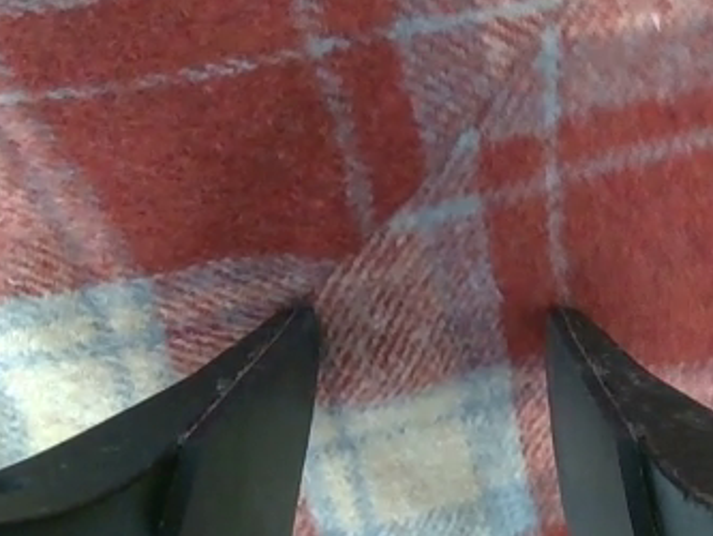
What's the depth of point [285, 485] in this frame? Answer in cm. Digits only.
13.0
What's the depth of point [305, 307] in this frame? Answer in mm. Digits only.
143
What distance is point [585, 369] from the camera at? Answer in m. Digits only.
0.110
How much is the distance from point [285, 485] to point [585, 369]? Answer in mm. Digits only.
50
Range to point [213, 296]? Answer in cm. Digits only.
14.3
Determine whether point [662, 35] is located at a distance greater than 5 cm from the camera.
Yes.
